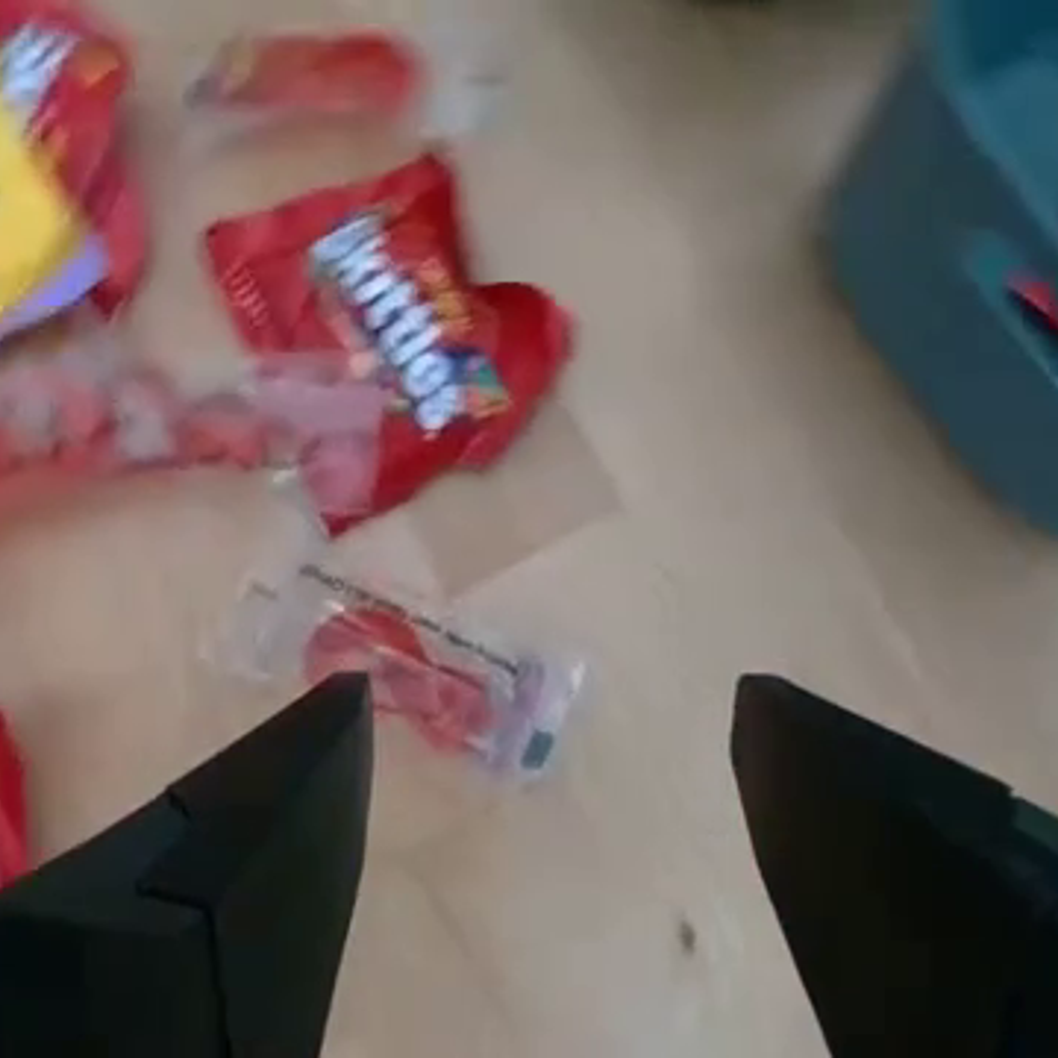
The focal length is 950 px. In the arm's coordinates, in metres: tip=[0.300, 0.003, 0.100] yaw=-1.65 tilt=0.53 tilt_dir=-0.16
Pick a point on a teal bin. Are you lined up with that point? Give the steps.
Teal bin: pixel (1053, 92)
Spot straight below the gripper: (485, 699)
Gap right in the image: about 0.157 m
Gap up in the image: about 0.166 m
Image right, in the arm's axes = (cos(yaw), sin(yaw)) = (cos(-1.65), sin(-1.65)) = (-0.079, -0.997)
Image up, in the arm's axes = (-sin(yaw), cos(yaw)) = (0.997, -0.079)
Move = gap right * image right + gap up * image up = 0.157 * (-0.079, -0.997) + 0.166 * (0.997, -0.079) = (0.153, -0.170) m
New position = tip + move = (0.300, 0.003) + (0.153, -0.170) = (0.453, -0.167) m
Distance to move = sqrt(0.153^2 + (-0.170)^2) = 0.229 m
Lined up (within 0.02 m)? 0.229 >= 0.02, so no
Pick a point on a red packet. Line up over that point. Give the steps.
Red packet: pixel (339, 265)
Spot straight below the gripper: (485, 699)
Gap right in the image: about -0.035 m
Gap up in the image: about 0.100 m
Image right, in the arm's axes = (cos(yaw), sin(yaw)) = (cos(-1.65), sin(-1.65)) = (-0.079, -0.997)
Image up, in the arm's axes = (-sin(yaw), cos(yaw)) = (0.997, -0.079)
Move = gap right * image right + gap up * image up = -0.035 * (-0.079, -0.997) + 0.100 * (0.997, -0.079) = (0.102, 0.027) m
New position = tip + move = (0.300, 0.003) + (0.102, 0.027) = (0.402, 0.030) m
Distance to move = sqrt(0.102^2 + 0.027^2) = 0.106 m
Lined up to begin with (within 0.02 m)? 0.106 >= 0.02, so no
